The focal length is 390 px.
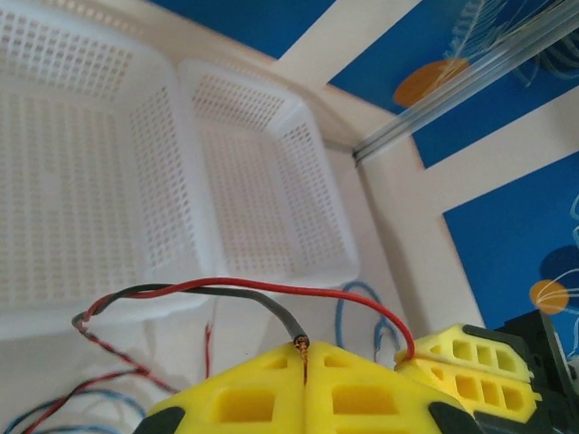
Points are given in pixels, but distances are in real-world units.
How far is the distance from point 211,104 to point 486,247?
0.604 meters

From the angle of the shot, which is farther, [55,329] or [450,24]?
[450,24]

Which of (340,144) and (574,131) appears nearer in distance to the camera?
(574,131)

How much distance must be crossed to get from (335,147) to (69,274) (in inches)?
25.83

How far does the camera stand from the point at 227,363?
1.693ft

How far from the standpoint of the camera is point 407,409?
0.204 ft

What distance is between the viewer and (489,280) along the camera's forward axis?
78.0cm

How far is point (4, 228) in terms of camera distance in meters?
0.410

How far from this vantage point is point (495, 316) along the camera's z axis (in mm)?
767

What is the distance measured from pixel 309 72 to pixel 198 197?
0.374 m

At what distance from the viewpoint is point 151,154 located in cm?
51.9

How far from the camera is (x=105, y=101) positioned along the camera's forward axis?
54.4cm

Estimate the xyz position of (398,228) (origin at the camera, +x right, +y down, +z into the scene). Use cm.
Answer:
(26.3, 2.9, 93.9)

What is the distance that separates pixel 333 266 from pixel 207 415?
1.887 feet

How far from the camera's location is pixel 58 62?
19.04 inches

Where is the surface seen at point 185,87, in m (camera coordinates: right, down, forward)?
(-0.141, -0.175, 0.532)

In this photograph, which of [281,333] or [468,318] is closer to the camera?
[281,333]
